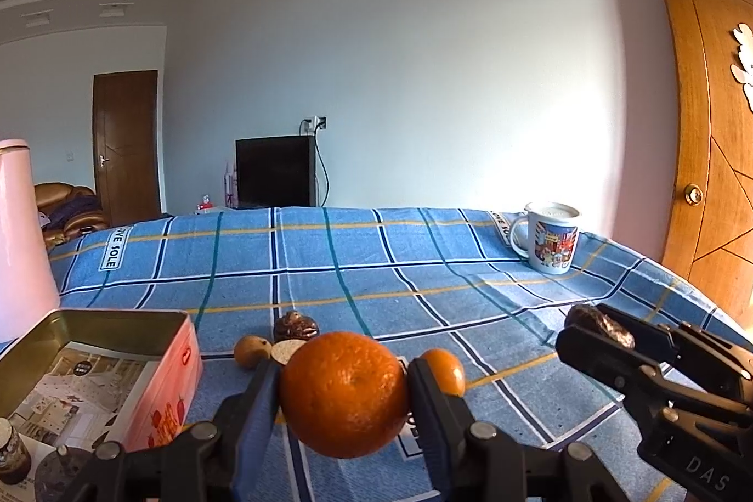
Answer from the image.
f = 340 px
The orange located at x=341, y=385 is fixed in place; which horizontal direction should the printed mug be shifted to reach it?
Left.
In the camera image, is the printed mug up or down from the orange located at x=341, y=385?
Up.
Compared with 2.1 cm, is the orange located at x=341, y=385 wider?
Yes.
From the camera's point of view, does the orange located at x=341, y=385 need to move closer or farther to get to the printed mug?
Farther.
